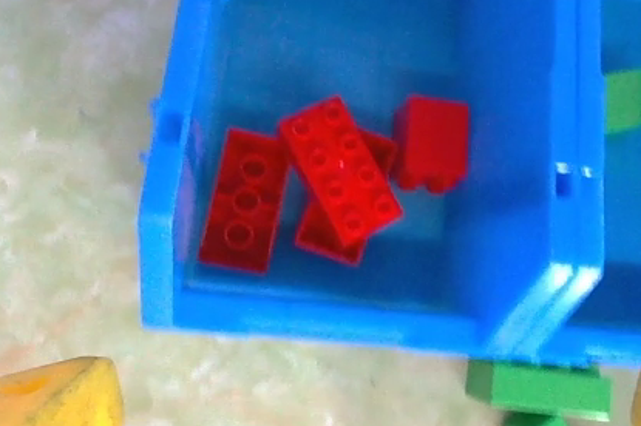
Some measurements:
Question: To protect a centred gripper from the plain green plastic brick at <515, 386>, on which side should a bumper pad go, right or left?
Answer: right

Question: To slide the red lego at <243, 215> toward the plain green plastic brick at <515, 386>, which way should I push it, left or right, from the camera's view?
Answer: right

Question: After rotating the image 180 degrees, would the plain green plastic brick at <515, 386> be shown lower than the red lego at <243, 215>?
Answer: no

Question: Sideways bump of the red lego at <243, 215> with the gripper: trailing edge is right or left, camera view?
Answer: right

